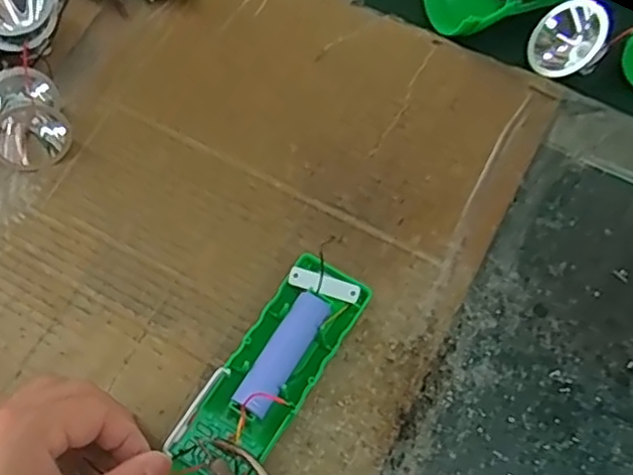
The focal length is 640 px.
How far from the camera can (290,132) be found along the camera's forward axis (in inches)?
14.60

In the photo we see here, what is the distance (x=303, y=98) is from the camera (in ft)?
1.246

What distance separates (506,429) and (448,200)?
0.123m

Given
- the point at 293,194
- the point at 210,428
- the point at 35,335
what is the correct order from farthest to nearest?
1. the point at 293,194
2. the point at 35,335
3. the point at 210,428

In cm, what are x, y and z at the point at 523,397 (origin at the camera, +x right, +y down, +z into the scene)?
(10.3, 8.1, 33.0)

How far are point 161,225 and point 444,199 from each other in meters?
0.154

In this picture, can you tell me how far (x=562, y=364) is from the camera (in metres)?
0.338

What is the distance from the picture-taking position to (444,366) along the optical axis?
332mm

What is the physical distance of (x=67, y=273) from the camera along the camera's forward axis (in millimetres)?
329

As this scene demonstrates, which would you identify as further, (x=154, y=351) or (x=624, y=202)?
(x=624, y=202)

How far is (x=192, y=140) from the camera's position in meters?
0.366

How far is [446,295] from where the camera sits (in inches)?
13.46

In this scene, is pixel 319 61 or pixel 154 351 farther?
pixel 319 61

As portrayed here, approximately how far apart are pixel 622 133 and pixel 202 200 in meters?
0.233

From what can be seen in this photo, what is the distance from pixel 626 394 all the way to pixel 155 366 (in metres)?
0.236

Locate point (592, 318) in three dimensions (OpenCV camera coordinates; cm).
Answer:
(14.0, 4.3, 34.7)

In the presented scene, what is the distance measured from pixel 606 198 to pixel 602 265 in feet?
0.125

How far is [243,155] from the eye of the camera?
365 millimetres

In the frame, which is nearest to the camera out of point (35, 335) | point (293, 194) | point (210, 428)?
point (210, 428)

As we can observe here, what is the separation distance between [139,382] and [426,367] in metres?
0.147

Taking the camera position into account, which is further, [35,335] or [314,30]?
[314,30]

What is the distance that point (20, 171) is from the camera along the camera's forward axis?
346 millimetres

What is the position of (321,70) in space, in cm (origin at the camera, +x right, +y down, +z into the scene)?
(0.1, -9.5, 38.6)
